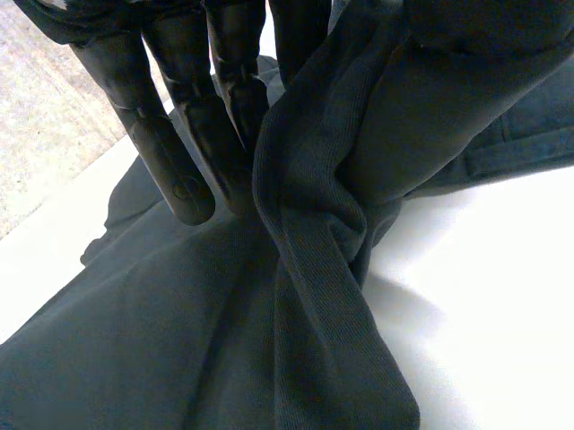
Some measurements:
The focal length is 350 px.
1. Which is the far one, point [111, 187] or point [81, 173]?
point [81, 173]
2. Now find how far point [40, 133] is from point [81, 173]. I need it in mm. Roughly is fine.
84 mm
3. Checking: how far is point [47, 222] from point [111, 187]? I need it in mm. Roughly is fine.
121 mm
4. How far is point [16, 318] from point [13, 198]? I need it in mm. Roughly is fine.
275 mm
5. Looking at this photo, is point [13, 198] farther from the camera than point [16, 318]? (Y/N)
Y
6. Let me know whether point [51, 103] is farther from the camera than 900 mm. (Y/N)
N
